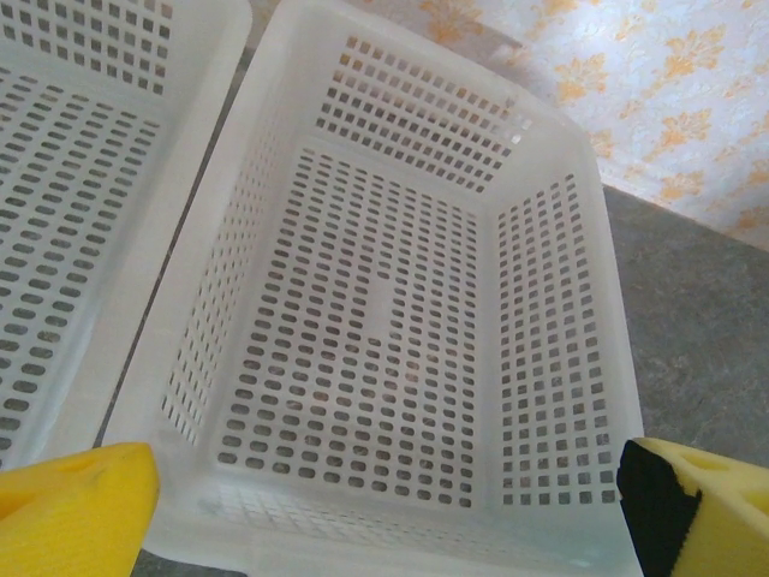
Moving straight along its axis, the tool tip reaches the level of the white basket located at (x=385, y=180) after thirty-four centimetres.
